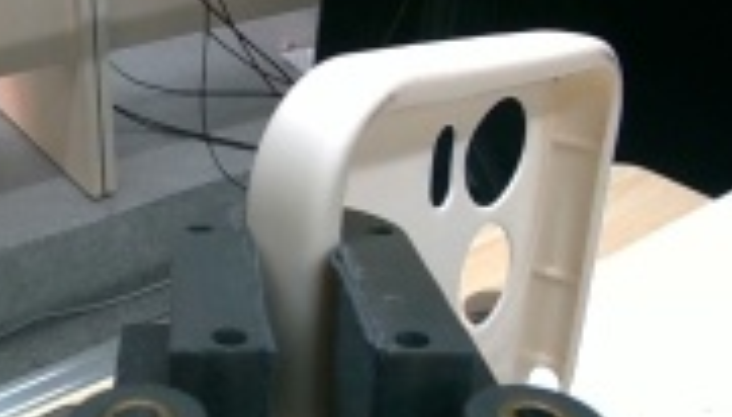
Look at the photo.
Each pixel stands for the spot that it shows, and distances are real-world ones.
How far is the point at (665, 285) to the point at (54, 321)?
Answer: Approximately 3.9 feet
Nearer to camera: the point at (220, 131), or the point at (729, 155)?
Answer: The point at (729, 155)
Given the point at (86, 317) and the point at (665, 285), return the one closer to the camera.
Answer: The point at (665, 285)
Looking at this photo, what's the depth of the point at (54, 321)?
Answer: Approximately 4.9 feet
How far from the camera would you say the point at (119, 281) is?
Answer: Approximately 5.3 feet
the depth at the point at (151, 2)?
Answer: Approximately 5.6 feet
